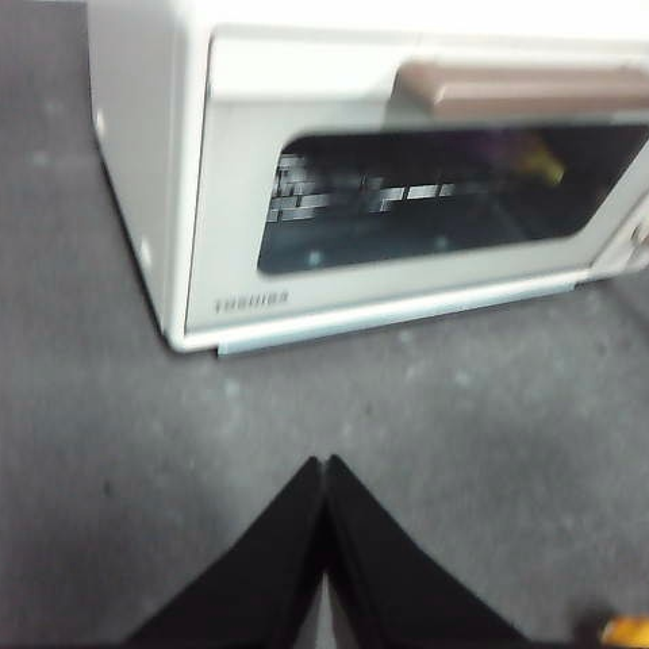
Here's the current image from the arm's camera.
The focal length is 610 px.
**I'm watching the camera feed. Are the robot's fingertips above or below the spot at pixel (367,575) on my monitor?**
above

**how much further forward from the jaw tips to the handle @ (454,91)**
about 13.2 centimeters

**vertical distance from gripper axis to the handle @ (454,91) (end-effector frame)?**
up by 7.2 centimeters

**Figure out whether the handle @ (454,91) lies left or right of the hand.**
right

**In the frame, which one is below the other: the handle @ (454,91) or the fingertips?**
the fingertips

